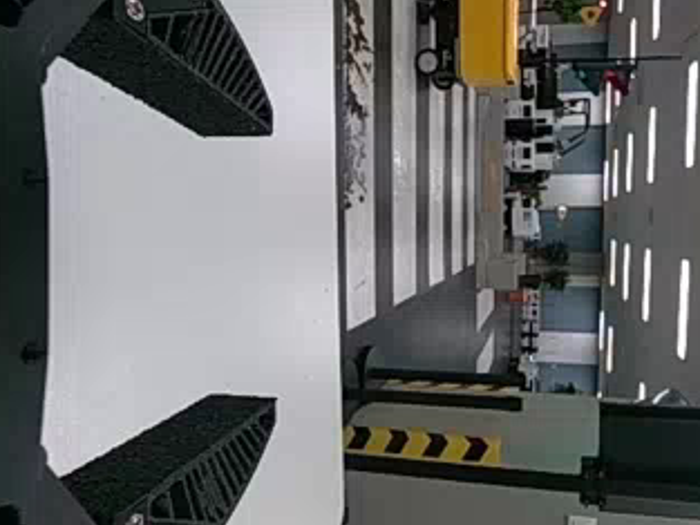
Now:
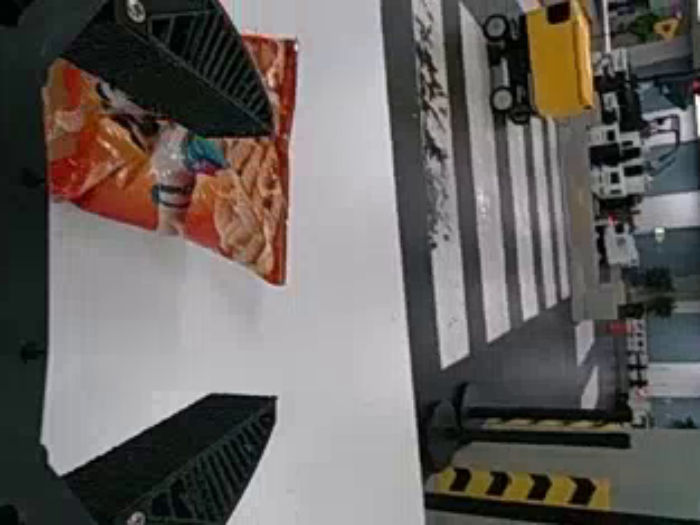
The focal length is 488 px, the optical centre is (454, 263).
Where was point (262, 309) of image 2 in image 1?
[207, 280]
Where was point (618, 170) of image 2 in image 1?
[530, 146]
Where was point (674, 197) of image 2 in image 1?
[578, 177]
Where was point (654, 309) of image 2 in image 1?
[549, 281]
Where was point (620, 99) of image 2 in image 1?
[539, 75]
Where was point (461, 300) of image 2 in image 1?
[371, 262]
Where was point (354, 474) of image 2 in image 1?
[284, 441]
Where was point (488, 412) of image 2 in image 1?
[390, 373]
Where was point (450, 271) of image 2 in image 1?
[362, 233]
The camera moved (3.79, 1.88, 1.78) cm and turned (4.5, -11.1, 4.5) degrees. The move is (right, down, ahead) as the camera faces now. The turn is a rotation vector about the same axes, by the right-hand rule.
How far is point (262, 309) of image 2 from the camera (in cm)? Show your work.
Match in image 1: (207, 280)
Lens distortion: small
Without the rotation = (207, 280) rotated by (-4.5, 11.1, -4.5) degrees = (318, 331)
Parallax in x = 318 − 262 = 56 px
Pixels from centre = 318 − 454 = -136 px
Depth = (focal length × move right − pixels from centre × move ahead) ÷ parallax = (488 × 3.79 − (-136) × 1.78) ÷ 56 = (1849.52 − (-242.08)) ÷ 56 = 2091.6 ÷ 56 = 37.4 cm
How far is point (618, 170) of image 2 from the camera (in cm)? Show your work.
Match in image 1: (530, 146)
Lens distortion: small
Without the rotation = (530, 146) rotated by (-4.5, 11.1, -4.5) degrees = (620, 172)
Parallax in x = 620 − 618 = 2 px, too small to triangulate
Depth by eye ≈ 860.2 cm
